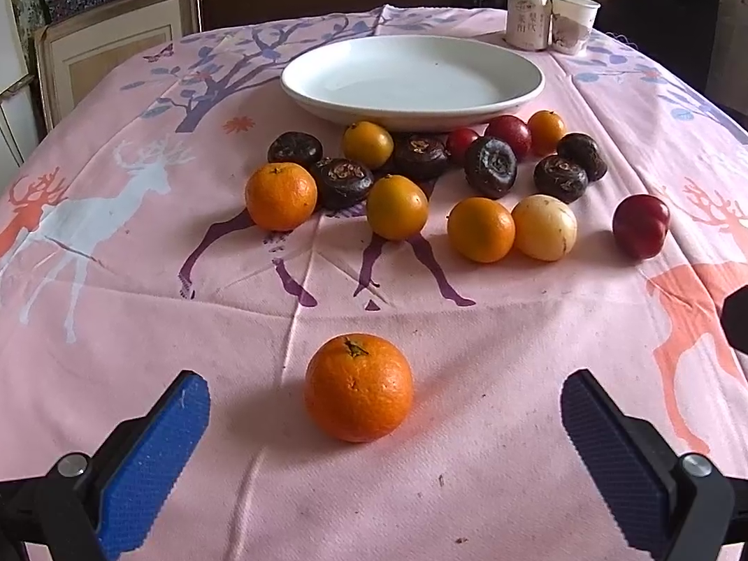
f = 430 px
How wide must the gripper open to fit around the lone orange? A rough figure will do. Tell me briefly.
Answer: 44 mm or so.
How far is the worktop at (321, 552) to the lone orange at (357, 387)? A rough figure will do. Tell me briefly.
Answer: Roughly 68 mm.
What's the z-distance of the worktop from the camera? A rough figure will do. Tell me briefly.
Answer: About 132 mm from the camera.
What's the distance from my viewpoint to the lone orange? A rough figure will do. Answer in a sentence.
Answer: It's 156 mm away.
